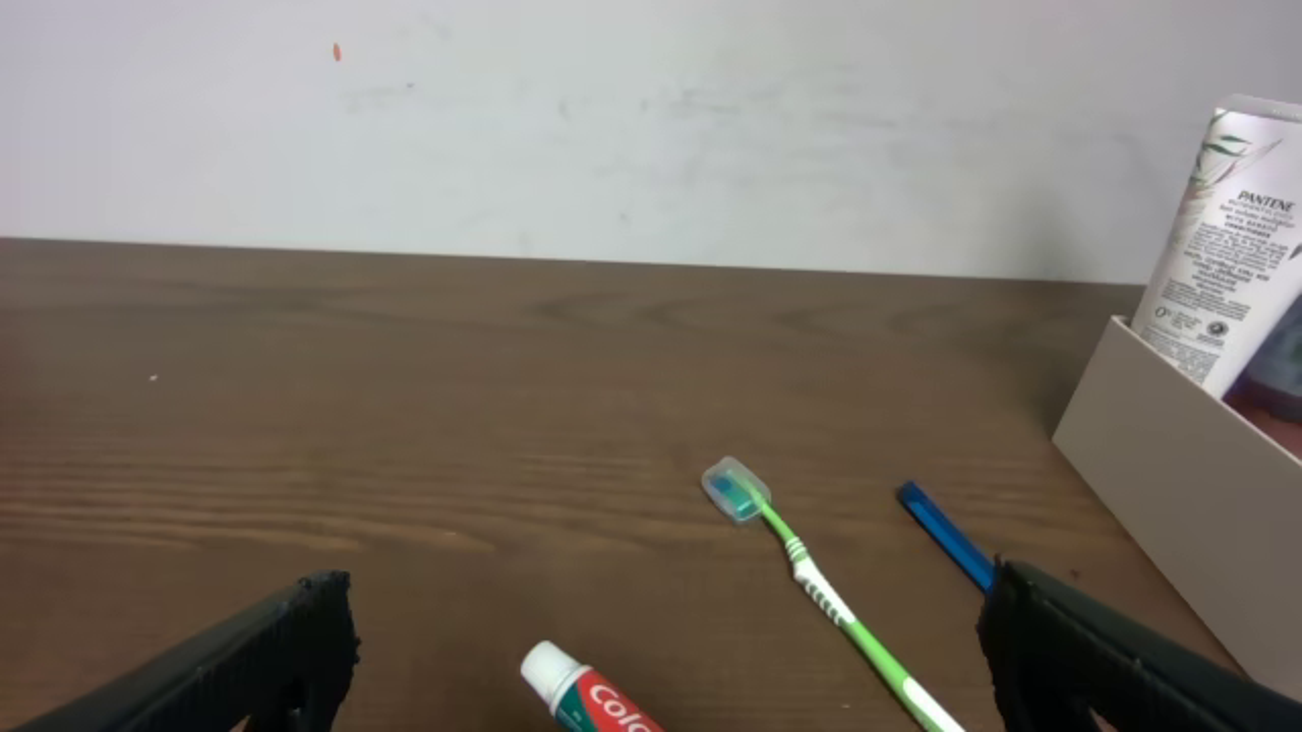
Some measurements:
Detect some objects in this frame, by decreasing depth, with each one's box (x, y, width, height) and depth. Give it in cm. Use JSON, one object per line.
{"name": "green and white toothbrush", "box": [702, 458, 260, 274], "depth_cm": 35.3}
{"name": "blue pen", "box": [897, 482, 98, 112], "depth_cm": 32.5}
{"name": "white Pantene bottle", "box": [1131, 96, 171, 300], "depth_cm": 32.1}
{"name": "white box", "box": [1054, 317, 248, 382], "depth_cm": 30.4}

